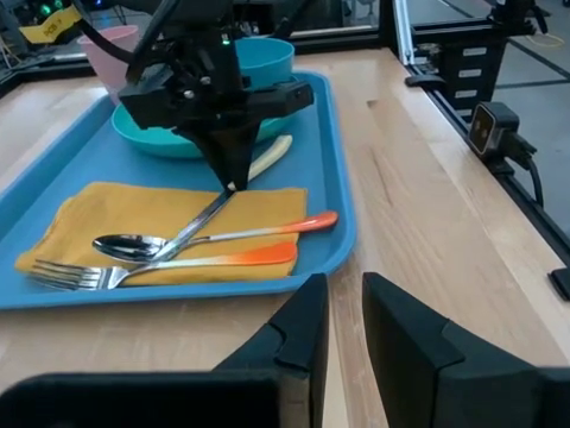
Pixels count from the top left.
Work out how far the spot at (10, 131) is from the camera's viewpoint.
Estimated at 593mm.

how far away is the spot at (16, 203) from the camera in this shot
400mm.

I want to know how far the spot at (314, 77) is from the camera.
Approximately 579mm.

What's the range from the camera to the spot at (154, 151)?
I'd estimate 450mm.

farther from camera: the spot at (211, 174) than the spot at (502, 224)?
yes

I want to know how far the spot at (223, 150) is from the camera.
Maybe 364mm.

